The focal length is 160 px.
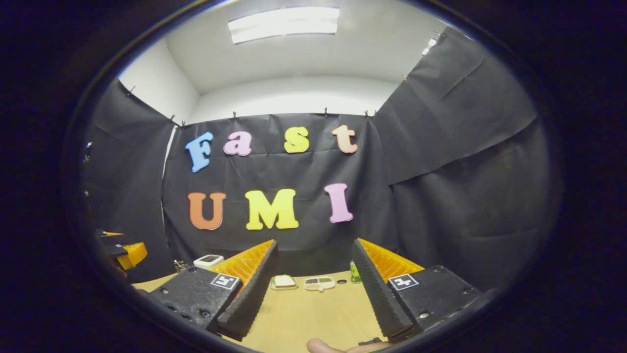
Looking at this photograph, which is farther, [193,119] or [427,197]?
[193,119]

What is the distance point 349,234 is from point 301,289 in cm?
55.7

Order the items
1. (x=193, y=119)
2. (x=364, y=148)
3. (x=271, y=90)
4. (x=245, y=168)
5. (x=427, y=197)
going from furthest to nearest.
(x=271, y=90)
(x=193, y=119)
(x=364, y=148)
(x=245, y=168)
(x=427, y=197)

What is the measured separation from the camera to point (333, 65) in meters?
2.125

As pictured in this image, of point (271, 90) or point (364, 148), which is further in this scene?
point (271, 90)

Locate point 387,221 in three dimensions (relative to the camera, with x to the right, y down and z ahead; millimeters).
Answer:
(534, 345, 1030)

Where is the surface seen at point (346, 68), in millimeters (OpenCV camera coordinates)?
(602, -2399, 2225)

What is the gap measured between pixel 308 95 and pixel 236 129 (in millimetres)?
1421

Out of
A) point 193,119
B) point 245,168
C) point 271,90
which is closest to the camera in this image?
point 245,168

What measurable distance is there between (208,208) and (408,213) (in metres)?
1.381

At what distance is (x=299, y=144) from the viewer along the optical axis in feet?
4.179

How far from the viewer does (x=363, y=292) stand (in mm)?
512

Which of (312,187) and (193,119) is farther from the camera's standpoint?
(193,119)

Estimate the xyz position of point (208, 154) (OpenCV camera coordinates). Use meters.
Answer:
(-0.875, -0.240, 1.070)

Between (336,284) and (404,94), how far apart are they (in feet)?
4.817

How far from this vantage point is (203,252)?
77.9 centimetres

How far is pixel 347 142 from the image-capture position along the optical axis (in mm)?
1310

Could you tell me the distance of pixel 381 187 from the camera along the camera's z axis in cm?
112.8

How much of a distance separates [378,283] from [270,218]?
3.348 feet

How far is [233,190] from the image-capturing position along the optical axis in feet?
3.389

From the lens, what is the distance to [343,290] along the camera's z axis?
0.571 m

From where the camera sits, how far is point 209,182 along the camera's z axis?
39.31 inches

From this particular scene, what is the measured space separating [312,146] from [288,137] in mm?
231
